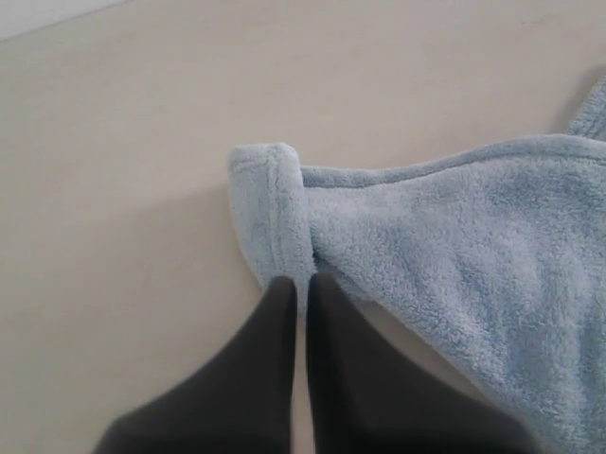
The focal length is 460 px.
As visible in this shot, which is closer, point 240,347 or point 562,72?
point 240,347

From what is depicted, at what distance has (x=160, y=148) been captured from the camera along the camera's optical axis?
0.391 meters

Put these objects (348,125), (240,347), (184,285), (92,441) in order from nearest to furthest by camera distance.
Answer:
(240,347)
(92,441)
(184,285)
(348,125)

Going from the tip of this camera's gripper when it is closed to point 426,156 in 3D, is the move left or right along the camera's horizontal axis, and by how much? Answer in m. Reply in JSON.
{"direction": "right", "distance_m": 0.099}

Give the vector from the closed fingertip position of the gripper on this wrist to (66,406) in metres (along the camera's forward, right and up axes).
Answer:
(0.164, -0.143, -0.089)

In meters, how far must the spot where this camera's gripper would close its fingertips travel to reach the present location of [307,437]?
0.178

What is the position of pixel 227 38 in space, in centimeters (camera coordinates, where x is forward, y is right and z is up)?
(46.5, -7.3, 16.7)

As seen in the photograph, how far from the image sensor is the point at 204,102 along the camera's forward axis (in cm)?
41.8

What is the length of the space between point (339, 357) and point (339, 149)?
315 millimetres

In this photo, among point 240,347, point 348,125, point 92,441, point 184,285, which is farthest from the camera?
point 348,125

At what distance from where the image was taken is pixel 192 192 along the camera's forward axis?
0.365 metres

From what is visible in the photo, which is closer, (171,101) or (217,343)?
(217,343)

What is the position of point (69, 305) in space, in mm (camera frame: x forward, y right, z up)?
(318, -157, -68)

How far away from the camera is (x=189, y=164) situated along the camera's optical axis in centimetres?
38.1

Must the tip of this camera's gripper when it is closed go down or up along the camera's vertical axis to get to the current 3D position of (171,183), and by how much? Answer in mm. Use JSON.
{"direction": "up", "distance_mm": 49}

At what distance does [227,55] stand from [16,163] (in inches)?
8.15

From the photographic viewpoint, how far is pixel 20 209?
0.363 metres

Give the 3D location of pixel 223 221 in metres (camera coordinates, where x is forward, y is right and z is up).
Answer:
(0.349, -0.058, -0.012)

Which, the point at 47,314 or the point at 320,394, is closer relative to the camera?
the point at 320,394

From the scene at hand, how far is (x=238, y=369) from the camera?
7.2cm

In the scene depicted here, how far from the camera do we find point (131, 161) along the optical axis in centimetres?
38.5

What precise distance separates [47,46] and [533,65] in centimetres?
46.4

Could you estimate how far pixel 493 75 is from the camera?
0.416 m

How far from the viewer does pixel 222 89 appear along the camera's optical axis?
426 millimetres

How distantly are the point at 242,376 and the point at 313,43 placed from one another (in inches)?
16.78

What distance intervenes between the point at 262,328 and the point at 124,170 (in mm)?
326

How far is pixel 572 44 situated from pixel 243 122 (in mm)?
311
